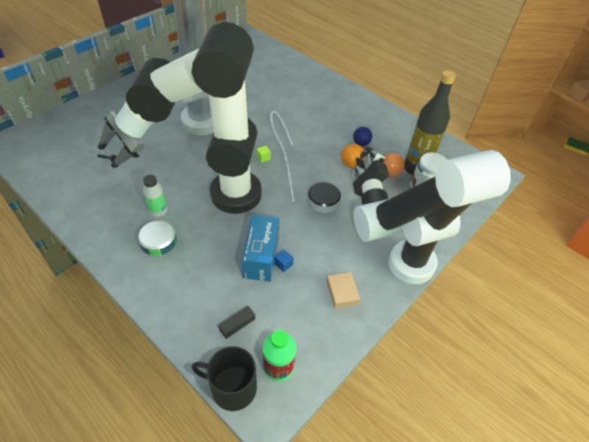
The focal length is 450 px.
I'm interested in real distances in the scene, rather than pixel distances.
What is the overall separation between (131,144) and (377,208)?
1.965 ft

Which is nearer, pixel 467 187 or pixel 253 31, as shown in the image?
pixel 467 187

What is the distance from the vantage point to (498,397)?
1.572m

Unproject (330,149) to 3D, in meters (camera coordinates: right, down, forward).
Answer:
(0.107, -0.208, 1.330)

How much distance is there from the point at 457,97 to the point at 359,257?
77.55 inches

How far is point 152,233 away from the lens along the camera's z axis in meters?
1.063

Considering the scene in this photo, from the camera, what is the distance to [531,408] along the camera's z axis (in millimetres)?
1553

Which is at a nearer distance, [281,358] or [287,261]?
[281,358]

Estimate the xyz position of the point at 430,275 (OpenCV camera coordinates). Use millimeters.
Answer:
(310, 125, 1036)

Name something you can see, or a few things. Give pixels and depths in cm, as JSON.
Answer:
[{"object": "ball", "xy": [362, 136], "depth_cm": 130.3}, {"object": "bottle", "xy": [431, 124], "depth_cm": 113.7}, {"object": "block", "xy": [236, 322], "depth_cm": 93.9}, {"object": "mug", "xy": [230, 377], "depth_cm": 88.8}]

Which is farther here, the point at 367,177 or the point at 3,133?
the point at 3,133

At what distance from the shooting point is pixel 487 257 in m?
1.952

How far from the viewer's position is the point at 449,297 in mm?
1818

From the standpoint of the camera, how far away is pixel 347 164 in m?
1.258

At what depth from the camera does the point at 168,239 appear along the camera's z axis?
1056mm

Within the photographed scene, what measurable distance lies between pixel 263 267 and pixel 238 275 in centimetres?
8.4

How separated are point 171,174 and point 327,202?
0.434 m

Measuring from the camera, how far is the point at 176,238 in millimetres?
1087
